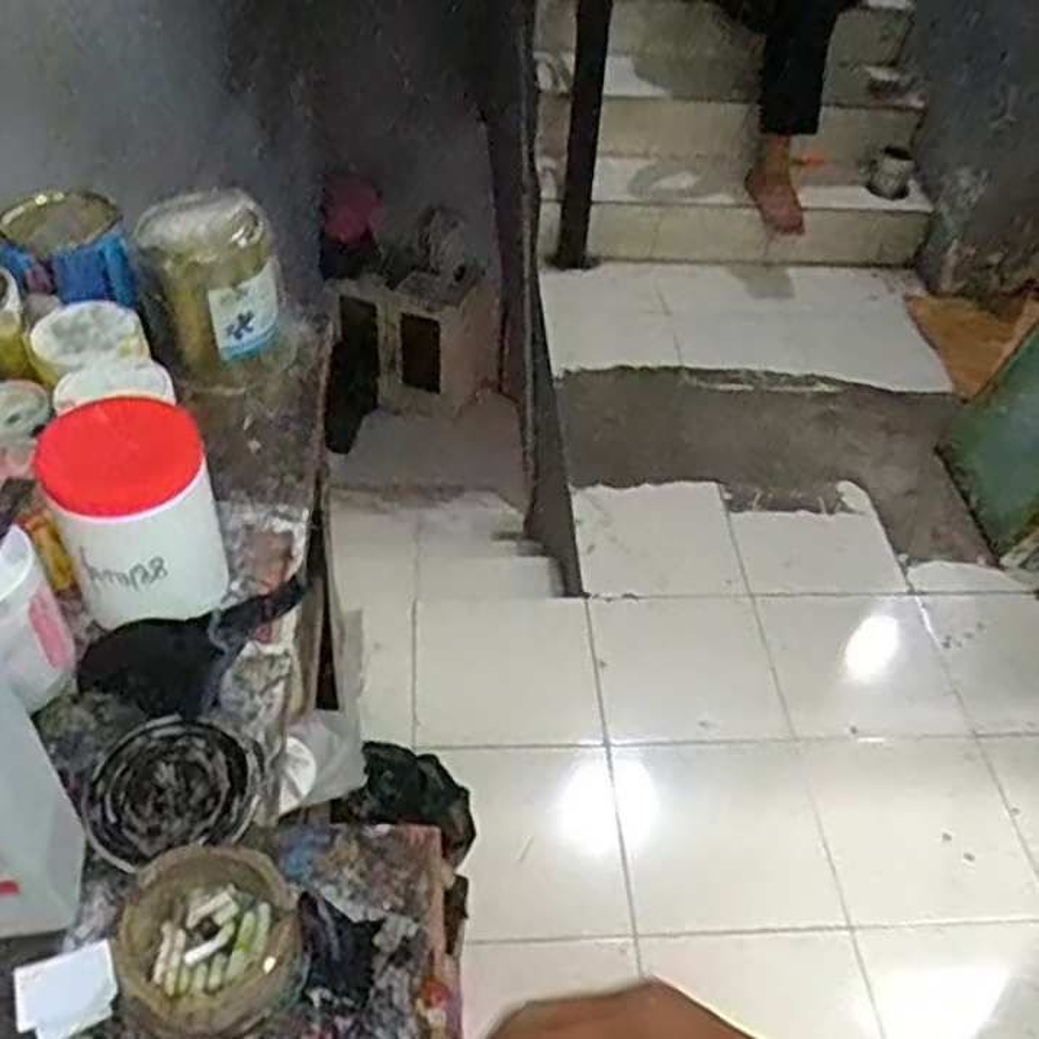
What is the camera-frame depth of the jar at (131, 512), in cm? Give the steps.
Edges: (108, 397), (154, 619)
Actual size across the line of sight ~ 15.6 cm
Size in pixels = sqrt((154 - 108)**2 + (619 - 397)**2) = 227 px
Focal length ~ 1020 px
Depth = focal length * actual size / size in pixels = 1020 * 15.6 / 227 = 70.1 cm
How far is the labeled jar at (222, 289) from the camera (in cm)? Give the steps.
Edges: (189, 192), (233, 391)
Actual size across the line of sight ~ 18.0 cm
Size in pixels = sqrt((233 - 189)**2 + (391 - 192)**2) = 204 px
Depth = focal length * actual size / size in pixels = 1020 * 18.0 / 204 = 90.0 cm
